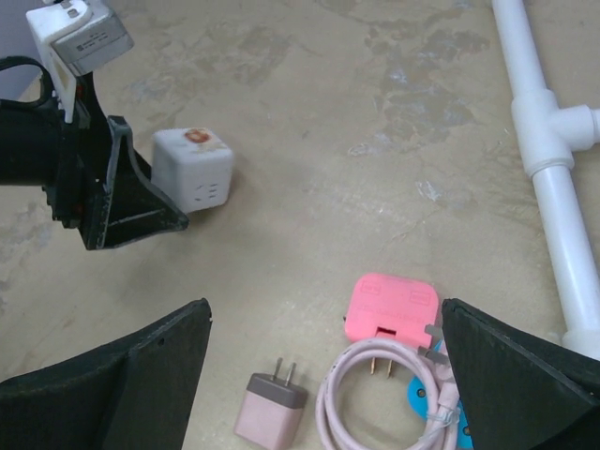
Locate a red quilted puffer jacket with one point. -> red quilted puffer jacket not found
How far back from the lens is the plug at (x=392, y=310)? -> about 0.295 m
